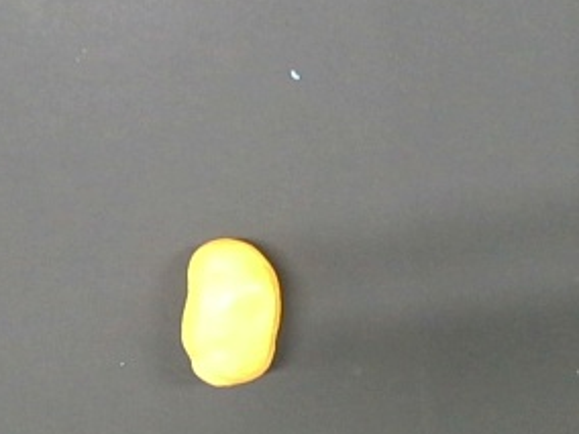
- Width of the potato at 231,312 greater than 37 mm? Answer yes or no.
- yes
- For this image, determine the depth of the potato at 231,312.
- 47.8 cm
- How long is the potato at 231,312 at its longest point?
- 9.4 cm
